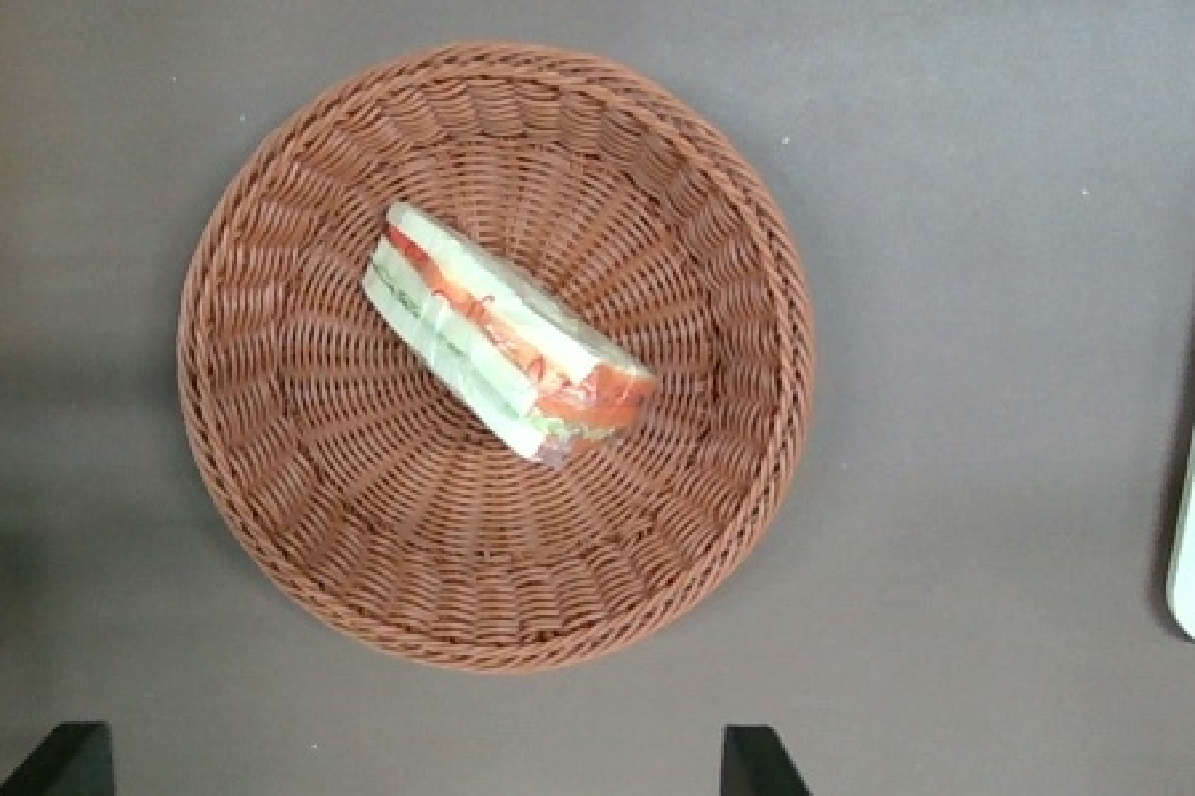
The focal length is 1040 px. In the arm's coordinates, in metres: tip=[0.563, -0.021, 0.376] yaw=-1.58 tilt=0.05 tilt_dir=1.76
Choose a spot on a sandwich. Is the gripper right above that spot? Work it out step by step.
Sandwich: pixel (509, 334)
Spot straight below the gripper: (499, 431)
Error right in the image ≈ 0.004 m
Error up in the image ≈ 0.037 m
Image right, in the arm's axes = (cos(yaw), sin(yaw)) = (cos(-1.58), sin(-1.58)) = (-0.009, -1.000)
Image up, in the arm's axes = (-sin(yaw), cos(yaw)) = (1.000, -0.009)
Move = error right × image right + error up × image up = 0.004 × (-0.009, -1.000) + 0.037 × (1.000, -0.009) = (0.037, -0.004) m
New position = tip + move = (0.563, -0.021) + (0.037, -0.004) = (0.600, -0.025) m
Distance to move = √(0.037² + (-0.004)²) = 0.037 m
Lined up (within 0.02 m)? 0.037 ≥ 0.02, so no
